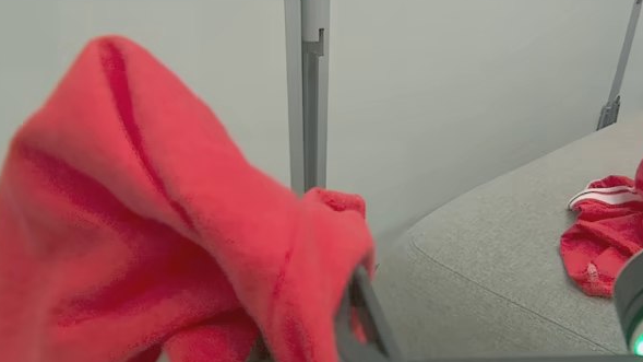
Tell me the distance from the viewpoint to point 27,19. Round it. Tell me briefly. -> Close to 48 centimetres.
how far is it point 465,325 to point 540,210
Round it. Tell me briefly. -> Looks like 16 centimetres.
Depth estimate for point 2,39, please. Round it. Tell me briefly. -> 47 centimetres from the camera.
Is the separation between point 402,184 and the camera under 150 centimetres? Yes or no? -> Yes.
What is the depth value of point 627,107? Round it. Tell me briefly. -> Around 146 centimetres.
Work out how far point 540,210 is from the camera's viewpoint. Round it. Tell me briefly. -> Approximately 56 centimetres.
